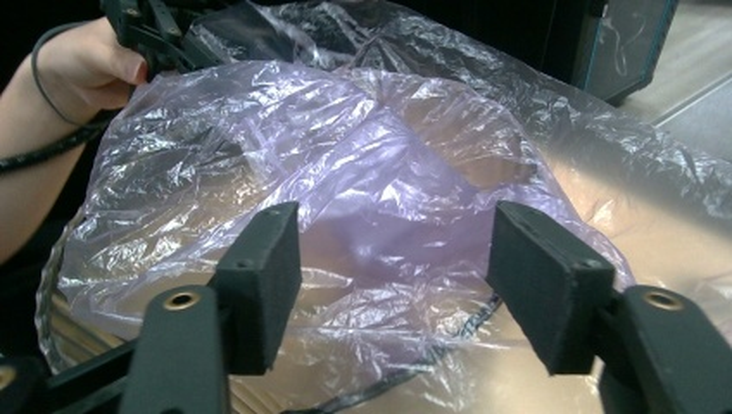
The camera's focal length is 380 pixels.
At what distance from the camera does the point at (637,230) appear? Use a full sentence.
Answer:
The point at (637,230) sits 42.0 cm from the camera.
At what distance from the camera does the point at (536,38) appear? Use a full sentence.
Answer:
The point at (536,38) sits 134.2 cm from the camera.
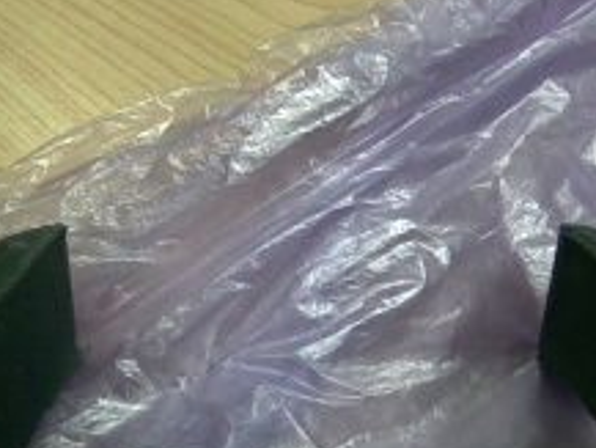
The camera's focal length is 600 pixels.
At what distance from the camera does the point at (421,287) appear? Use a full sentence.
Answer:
The point at (421,287) sits 10.8 cm from the camera.
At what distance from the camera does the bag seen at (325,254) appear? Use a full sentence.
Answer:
The bag seen at (325,254) sits 11.0 cm from the camera.
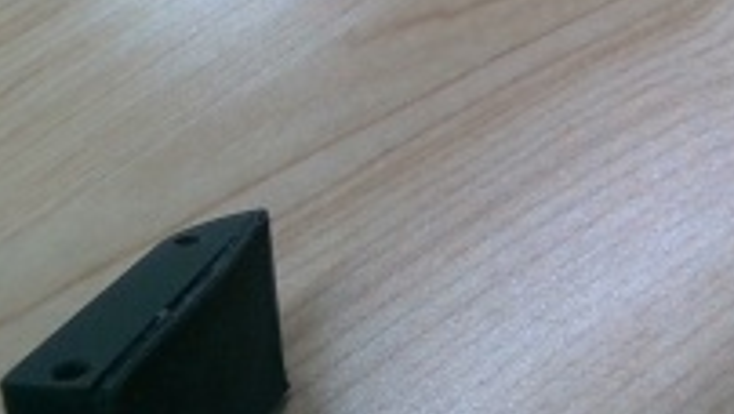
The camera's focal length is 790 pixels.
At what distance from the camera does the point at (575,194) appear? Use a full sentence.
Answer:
The point at (575,194) sits 10.9 cm from the camera.
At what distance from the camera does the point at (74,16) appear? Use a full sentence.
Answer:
The point at (74,16) sits 14.2 cm from the camera.
